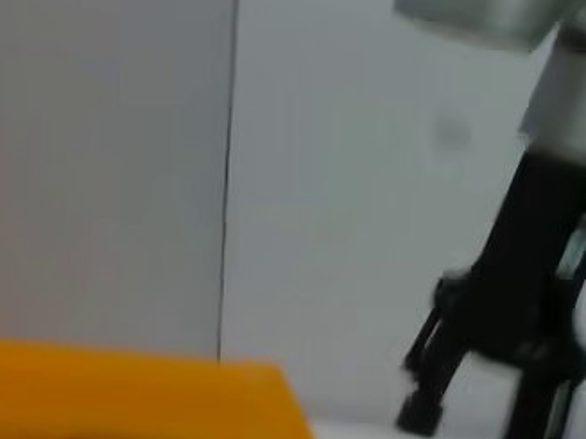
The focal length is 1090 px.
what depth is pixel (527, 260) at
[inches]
20.8 inches
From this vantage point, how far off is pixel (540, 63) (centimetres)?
86.6 centimetres
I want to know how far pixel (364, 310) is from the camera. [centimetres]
93.3 centimetres
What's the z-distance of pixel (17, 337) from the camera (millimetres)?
705 millimetres
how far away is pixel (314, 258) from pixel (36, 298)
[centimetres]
28.9 centimetres
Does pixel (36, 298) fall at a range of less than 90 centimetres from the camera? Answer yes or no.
yes
